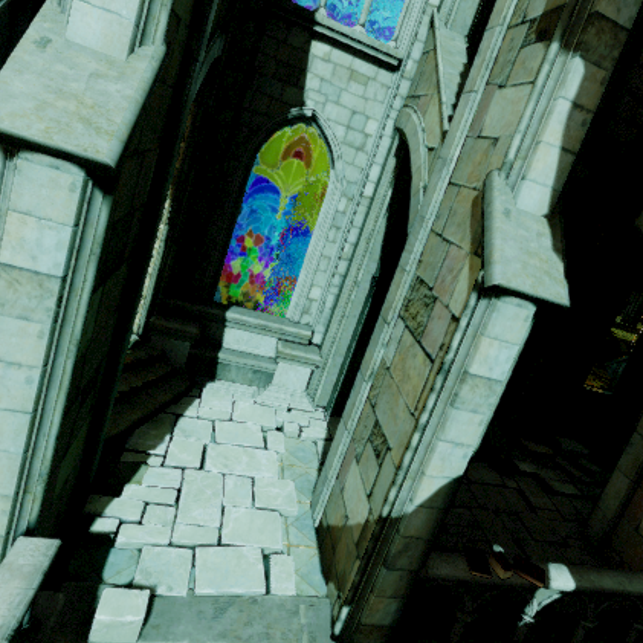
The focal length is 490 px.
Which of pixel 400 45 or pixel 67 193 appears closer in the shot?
pixel 67 193

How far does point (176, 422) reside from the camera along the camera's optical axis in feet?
31.6

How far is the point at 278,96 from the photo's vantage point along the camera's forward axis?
937 centimetres

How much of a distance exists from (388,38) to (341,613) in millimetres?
14422

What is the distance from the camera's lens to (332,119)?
9636 millimetres

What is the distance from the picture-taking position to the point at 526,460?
11.6 metres

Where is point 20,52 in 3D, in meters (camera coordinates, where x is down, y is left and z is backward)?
(-2.01, 2.19, -3.77)

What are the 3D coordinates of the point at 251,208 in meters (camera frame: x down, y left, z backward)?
(-4.23, 2.47, -18.16)

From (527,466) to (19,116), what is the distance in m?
11.5

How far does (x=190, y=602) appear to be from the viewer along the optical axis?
254 inches

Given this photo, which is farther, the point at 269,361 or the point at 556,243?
the point at 269,361

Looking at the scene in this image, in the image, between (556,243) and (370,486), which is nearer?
(556,243)

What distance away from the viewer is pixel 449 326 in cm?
537

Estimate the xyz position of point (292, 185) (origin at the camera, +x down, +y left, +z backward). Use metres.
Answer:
(-5.09, 0.98, -17.99)

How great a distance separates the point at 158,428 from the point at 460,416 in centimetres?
589

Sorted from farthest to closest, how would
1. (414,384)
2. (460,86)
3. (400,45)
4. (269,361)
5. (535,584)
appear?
1. (269,361)
2. (400,45)
3. (460,86)
4. (535,584)
5. (414,384)

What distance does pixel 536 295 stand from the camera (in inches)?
178

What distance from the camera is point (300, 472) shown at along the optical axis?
9283mm

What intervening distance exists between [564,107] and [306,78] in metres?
6.13

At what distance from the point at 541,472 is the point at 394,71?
970 cm

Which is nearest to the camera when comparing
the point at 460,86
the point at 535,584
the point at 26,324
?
the point at 26,324

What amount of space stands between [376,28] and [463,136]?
12653mm

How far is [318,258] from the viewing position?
10.6 metres
